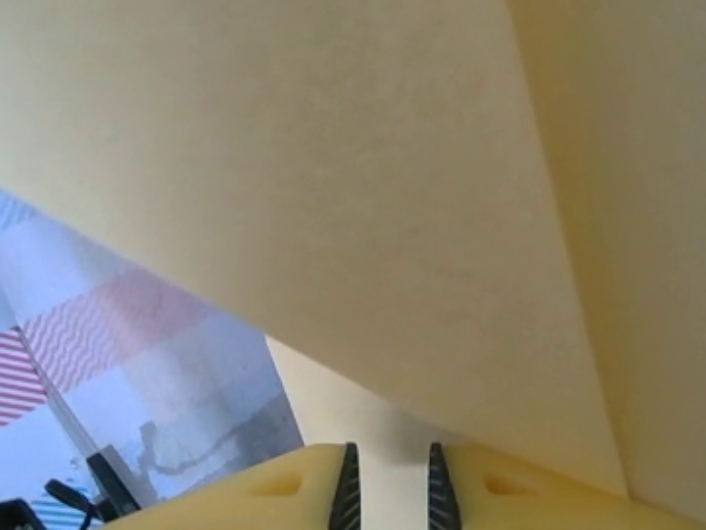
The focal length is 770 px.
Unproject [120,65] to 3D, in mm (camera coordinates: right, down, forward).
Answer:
(-25, -21, 82)

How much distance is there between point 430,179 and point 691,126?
0.090ft

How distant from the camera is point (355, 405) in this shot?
0.11 m

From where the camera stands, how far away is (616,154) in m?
0.06

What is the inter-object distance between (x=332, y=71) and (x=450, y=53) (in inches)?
0.49

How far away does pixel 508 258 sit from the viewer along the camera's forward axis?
0.240 feet

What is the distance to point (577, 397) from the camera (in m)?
0.08

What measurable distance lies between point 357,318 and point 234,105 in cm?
2.7

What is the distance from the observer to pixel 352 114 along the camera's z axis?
74 mm

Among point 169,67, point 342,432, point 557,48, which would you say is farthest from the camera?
point 342,432

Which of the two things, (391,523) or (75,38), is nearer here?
(75,38)

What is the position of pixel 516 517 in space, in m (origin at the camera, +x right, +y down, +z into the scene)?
(0.015, 0.023, 0.072)

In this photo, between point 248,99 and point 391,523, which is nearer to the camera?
point 248,99

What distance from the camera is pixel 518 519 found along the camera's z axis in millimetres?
72

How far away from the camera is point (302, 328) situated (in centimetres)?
9.1

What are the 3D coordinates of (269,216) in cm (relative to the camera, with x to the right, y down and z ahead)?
(-0.9, -0.5, 8.5)

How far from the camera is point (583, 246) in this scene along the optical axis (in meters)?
0.07

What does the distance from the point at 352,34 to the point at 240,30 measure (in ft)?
0.04

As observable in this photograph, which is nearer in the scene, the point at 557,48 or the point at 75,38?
the point at 557,48

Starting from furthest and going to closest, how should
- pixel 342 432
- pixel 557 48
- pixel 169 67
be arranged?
pixel 342 432 → pixel 169 67 → pixel 557 48

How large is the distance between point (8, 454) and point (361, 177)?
75.8 centimetres

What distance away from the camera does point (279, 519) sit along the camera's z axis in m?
0.07

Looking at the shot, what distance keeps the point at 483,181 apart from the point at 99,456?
527 millimetres
